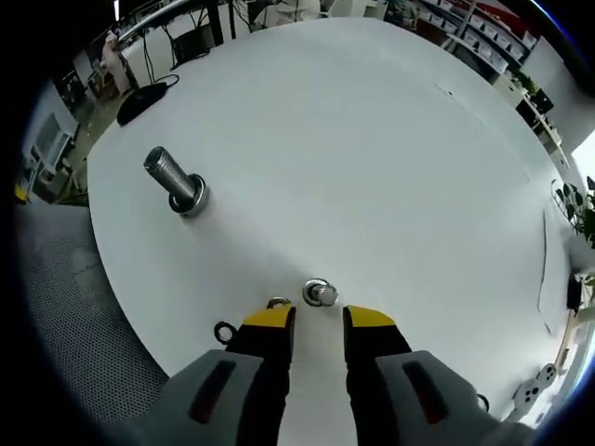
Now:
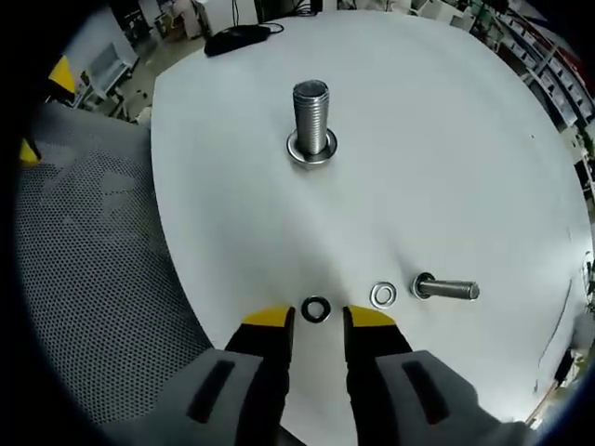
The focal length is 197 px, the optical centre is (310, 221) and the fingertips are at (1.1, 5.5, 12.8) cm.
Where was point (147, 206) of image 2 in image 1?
[98, 275]
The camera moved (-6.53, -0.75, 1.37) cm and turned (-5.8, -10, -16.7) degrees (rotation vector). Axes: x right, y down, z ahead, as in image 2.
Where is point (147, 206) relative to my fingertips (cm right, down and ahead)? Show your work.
Match in image 1: (98, 275)
Lens distortion: too large to triangulate
Depth by eye ≈ 15.0 cm
Right of the camera ≈ -16.8 cm
Down from the camera ≈ -1.6 cm
Offset = (right, down, depth) − fingertips = (-16.8, -1.6, 15.0) − (1.1, 5.5, 12.8) = (-17.9, -7.1, 2.2) cm
Between the fingers? no
